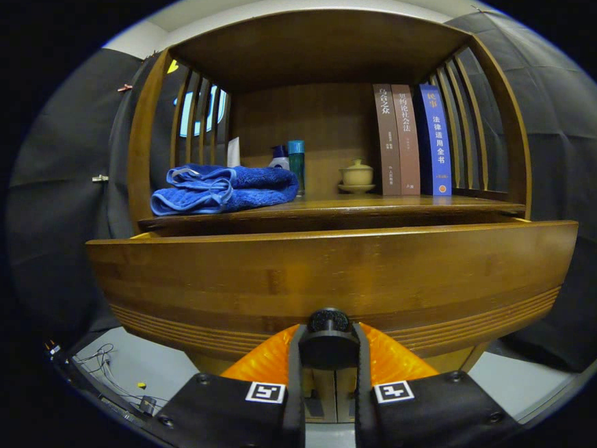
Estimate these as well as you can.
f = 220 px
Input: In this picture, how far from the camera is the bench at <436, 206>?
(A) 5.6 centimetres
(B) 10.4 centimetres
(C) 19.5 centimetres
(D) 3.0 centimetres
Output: (C)
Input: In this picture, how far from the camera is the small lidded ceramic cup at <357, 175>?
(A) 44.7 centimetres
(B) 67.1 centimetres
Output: (A)
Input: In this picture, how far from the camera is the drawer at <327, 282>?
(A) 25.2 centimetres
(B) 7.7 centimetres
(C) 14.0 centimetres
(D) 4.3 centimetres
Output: (C)
